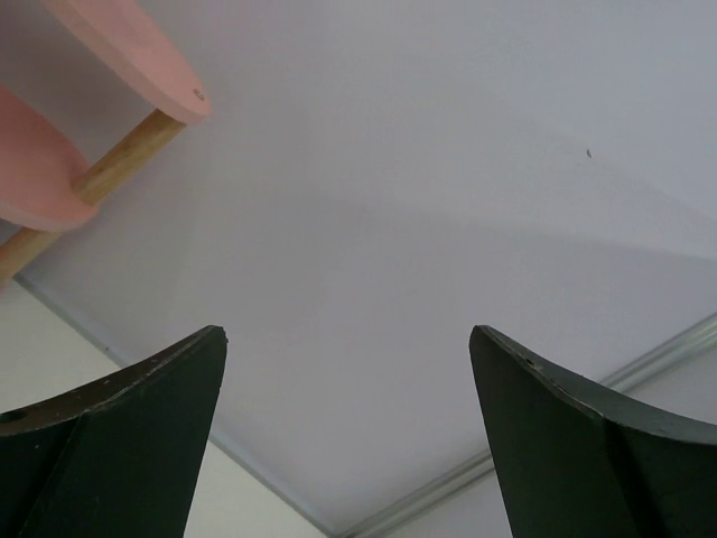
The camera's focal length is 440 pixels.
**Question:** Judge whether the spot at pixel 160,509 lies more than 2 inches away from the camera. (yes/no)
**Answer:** Yes.

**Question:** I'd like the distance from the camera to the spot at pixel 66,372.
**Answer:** Its depth is about 21.5 inches.

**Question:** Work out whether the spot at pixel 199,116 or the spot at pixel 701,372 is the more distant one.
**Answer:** The spot at pixel 701,372 is further.

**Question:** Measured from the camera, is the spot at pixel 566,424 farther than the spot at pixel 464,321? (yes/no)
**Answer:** No.

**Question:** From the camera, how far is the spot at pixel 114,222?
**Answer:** Close to 22.8 inches.

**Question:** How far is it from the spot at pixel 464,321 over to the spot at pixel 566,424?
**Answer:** It's about 23.7 inches.

